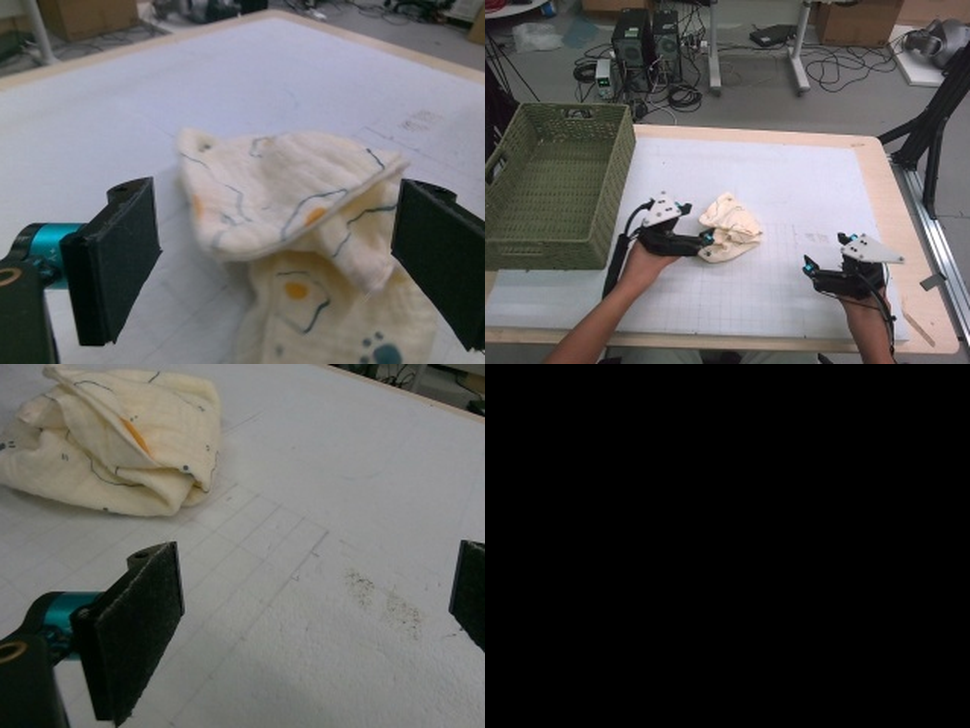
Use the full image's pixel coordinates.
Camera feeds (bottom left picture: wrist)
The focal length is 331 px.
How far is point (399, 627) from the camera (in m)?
0.178
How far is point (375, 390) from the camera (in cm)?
39.0
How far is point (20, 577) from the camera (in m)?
0.175
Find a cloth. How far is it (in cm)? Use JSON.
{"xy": [112, 439], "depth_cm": 18.9}
